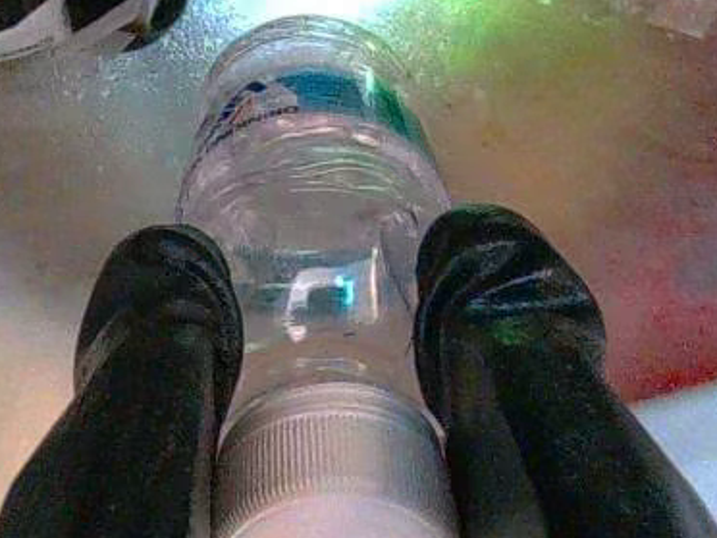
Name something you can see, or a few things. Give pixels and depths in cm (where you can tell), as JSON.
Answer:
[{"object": "clear plastic water bottle", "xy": [305, 182]}, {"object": "white cap", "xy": [334, 537], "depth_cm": 7.7}]

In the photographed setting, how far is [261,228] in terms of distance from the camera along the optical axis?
136mm

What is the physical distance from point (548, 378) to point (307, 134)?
0.091m

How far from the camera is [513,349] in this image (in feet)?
0.256

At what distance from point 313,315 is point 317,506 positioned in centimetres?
4.8

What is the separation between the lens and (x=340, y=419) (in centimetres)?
8.1

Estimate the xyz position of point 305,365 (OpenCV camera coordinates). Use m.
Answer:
(-0.006, 0.011, 0.089)

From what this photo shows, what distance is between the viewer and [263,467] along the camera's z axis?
0.256 ft

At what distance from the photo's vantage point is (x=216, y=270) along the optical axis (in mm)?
91

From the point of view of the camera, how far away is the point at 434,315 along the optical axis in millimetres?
92

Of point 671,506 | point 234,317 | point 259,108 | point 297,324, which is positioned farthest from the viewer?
point 259,108

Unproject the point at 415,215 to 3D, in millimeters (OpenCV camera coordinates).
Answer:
(9, -9, 138)

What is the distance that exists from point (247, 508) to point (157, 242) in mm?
33

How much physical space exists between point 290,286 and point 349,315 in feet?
0.037

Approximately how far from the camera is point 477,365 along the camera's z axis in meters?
0.080

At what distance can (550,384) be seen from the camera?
7.3 centimetres

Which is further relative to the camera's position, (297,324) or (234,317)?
(297,324)
